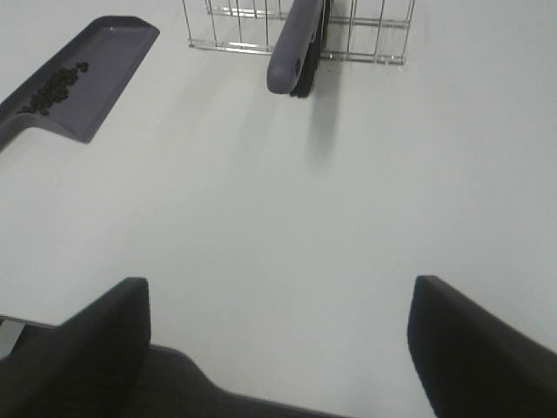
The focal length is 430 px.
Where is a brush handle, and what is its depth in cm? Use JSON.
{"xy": [302, 22], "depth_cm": 41.8}
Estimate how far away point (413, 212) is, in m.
0.46
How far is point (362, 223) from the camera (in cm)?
45.2
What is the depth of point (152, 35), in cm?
62.9
